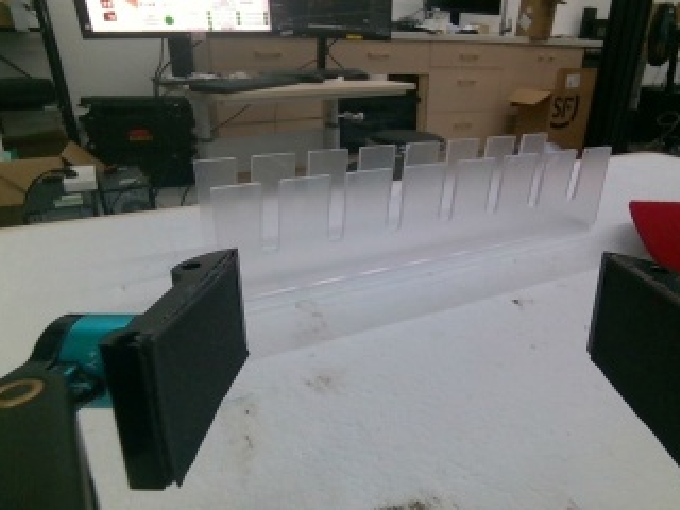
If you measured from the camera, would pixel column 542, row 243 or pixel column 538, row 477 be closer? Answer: pixel column 538, row 477
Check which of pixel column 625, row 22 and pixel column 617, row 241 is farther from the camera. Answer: pixel column 625, row 22
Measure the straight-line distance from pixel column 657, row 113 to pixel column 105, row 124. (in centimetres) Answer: about 382.6 centimeters
